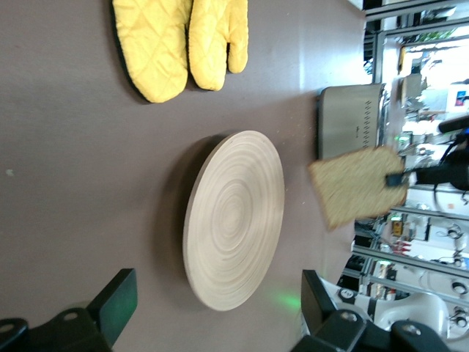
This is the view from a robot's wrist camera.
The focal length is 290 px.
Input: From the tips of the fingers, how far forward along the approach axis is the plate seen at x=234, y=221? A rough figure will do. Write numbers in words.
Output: Thirty-three centimetres.
